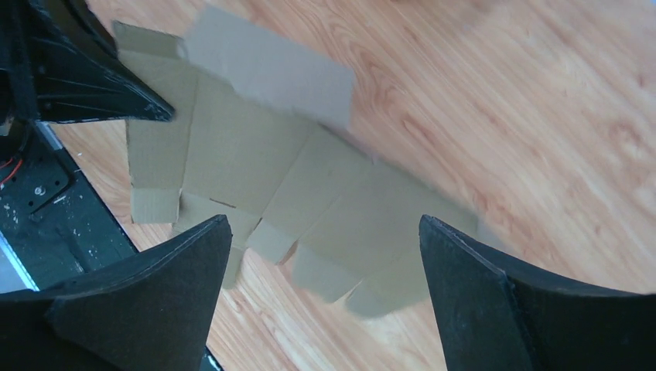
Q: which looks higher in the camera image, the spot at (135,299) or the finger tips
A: The finger tips are higher in the camera image.
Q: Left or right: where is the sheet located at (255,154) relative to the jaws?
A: For the sheet located at (255,154), it's left.
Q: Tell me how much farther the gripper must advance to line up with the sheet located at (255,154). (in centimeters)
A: Approx. 12.3 cm.
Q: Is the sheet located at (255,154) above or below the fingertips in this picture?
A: In the picture, the sheet located at (255,154) is above the fingertips.
